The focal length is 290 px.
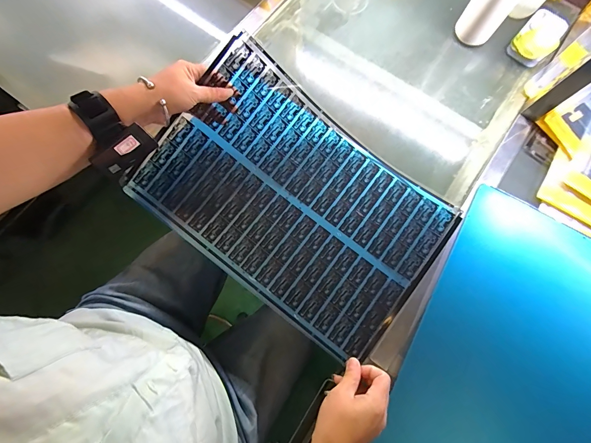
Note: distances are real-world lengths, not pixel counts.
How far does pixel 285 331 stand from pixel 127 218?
1.019 m

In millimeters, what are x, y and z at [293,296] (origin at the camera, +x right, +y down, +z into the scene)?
(-3, 111, 438)

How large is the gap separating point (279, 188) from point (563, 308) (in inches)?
18.34

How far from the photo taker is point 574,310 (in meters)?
0.440

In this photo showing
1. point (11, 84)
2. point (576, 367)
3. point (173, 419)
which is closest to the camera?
point (173, 419)

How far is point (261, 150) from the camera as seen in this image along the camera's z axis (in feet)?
1.551

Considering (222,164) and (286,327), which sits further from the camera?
(286,327)

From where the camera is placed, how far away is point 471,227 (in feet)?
1.555

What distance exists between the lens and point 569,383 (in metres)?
0.411

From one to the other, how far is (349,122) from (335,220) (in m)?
0.174

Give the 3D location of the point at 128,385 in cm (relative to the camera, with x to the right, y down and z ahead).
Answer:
(-13.2, 13.0, 23.4)

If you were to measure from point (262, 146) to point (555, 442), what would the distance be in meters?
0.575

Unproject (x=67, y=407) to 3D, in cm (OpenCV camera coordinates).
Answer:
(-14.7, 12.0, 19.0)

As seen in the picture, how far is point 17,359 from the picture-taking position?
0.193 metres

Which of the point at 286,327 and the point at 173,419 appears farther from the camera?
the point at 286,327

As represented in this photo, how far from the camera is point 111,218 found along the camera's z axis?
3.978 feet

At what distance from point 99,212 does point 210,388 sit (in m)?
1.060

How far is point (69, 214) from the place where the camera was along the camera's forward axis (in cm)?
114.3

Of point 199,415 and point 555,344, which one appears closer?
point 199,415

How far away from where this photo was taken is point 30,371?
191 millimetres

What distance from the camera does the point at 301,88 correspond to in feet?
1.536

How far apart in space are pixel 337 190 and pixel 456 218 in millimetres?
185

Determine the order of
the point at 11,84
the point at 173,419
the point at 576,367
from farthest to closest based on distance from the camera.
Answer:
the point at 11,84
the point at 576,367
the point at 173,419
